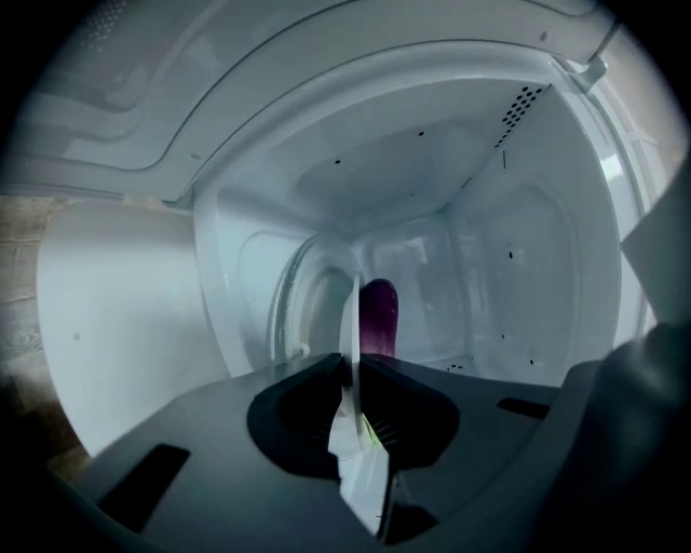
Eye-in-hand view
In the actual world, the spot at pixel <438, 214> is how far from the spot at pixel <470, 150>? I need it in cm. 17.3 centimeters
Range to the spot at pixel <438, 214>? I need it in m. 0.245 meters
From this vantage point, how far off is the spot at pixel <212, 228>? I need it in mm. 72 millimeters
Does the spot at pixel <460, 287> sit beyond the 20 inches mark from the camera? nope
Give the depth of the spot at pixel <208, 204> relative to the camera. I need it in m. 0.068 meters
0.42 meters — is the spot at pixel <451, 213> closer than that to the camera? yep
